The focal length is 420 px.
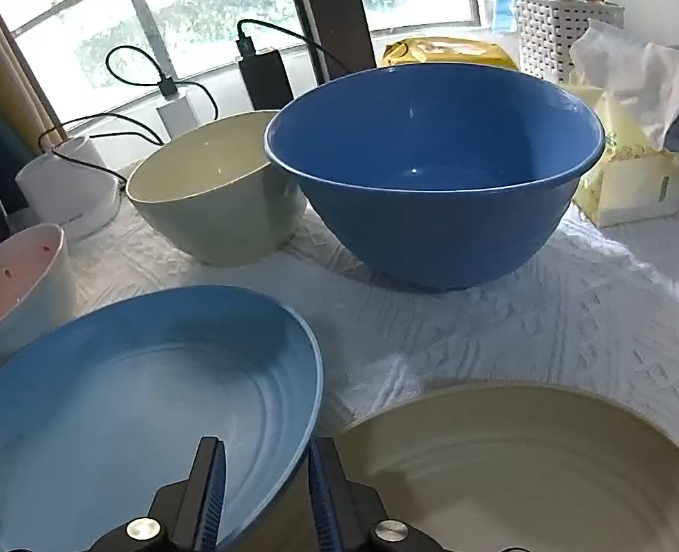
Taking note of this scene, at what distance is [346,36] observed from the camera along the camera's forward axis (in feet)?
1.542

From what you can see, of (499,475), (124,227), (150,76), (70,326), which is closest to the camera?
(499,475)

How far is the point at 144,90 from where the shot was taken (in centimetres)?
168.2

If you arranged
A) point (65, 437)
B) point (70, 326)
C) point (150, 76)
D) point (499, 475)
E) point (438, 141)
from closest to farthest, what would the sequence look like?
1. point (499, 475)
2. point (65, 437)
3. point (70, 326)
4. point (438, 141)
5. point (150, 76)

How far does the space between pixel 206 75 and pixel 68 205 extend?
5.527 feet

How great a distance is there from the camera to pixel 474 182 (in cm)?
26.2

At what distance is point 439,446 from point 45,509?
0.168m

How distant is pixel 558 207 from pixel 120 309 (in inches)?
8.52

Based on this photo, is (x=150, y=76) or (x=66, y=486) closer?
(x=66, y=486)

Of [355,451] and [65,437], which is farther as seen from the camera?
[65,437]

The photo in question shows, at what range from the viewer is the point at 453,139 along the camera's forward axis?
0.259m

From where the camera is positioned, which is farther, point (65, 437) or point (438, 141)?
point (438, 141)

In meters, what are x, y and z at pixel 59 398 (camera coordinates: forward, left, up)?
(0.181, 0.146, -0.062)

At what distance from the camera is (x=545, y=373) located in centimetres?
17.1

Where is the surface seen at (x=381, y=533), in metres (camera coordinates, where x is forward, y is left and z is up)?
(0.072, -0.010, -0.049)

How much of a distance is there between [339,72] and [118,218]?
1.071ft

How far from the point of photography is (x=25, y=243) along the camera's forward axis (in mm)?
255

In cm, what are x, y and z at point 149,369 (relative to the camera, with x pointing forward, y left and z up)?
(19.3, 9.5, -4.6)

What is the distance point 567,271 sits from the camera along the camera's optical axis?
8.34 inches

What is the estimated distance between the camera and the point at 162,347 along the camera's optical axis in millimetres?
202

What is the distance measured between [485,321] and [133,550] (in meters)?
0.179

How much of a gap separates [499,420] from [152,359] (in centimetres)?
16.5

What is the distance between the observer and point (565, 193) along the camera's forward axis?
0.496 feet
